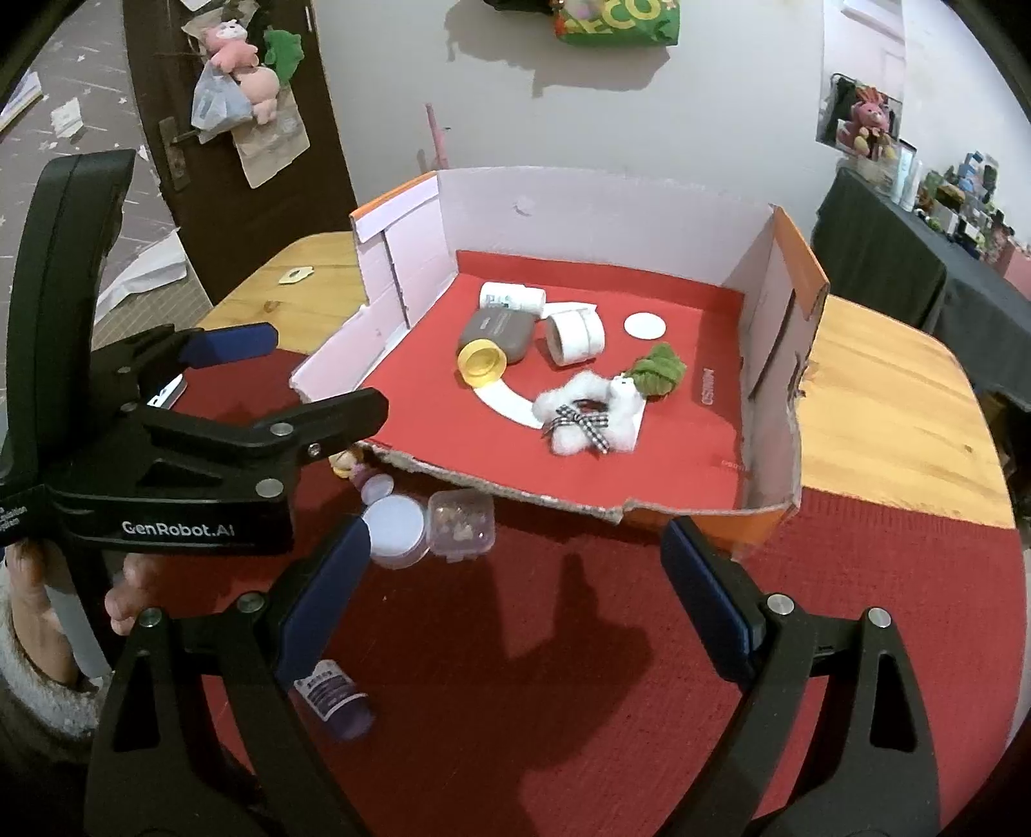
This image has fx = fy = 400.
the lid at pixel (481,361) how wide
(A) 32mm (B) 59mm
(A)
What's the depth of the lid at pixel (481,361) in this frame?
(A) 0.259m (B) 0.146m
(A)
